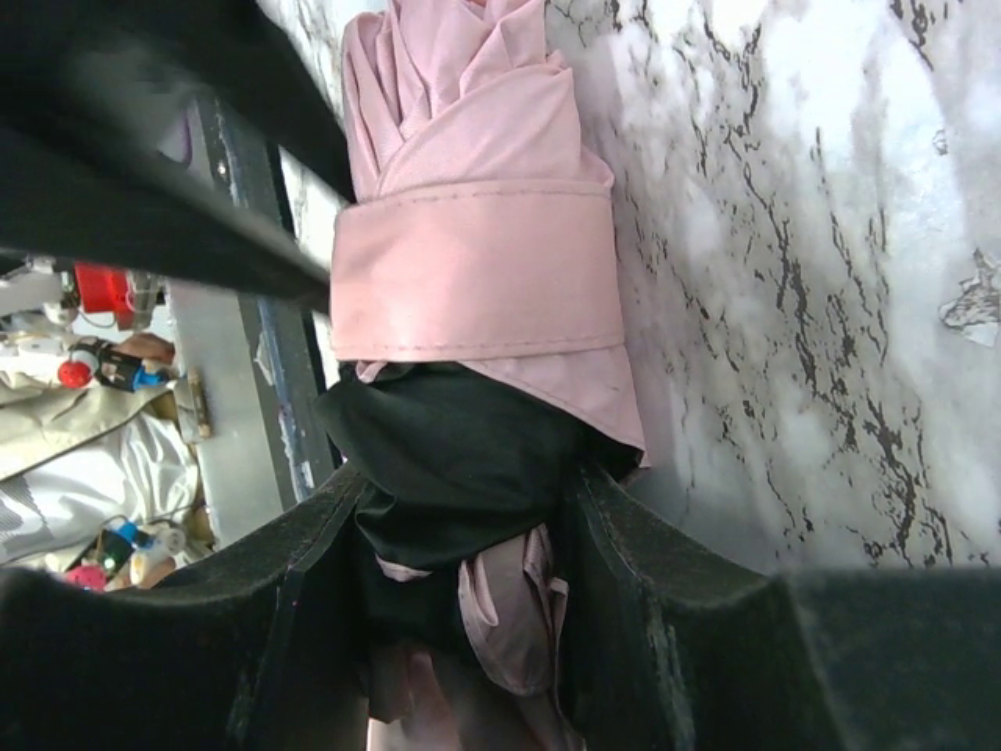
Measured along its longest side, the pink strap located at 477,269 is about 5.3 centimeters.
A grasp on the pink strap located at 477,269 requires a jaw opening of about 2.9 centimeters.
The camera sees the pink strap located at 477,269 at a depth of 10.4 centimeters.
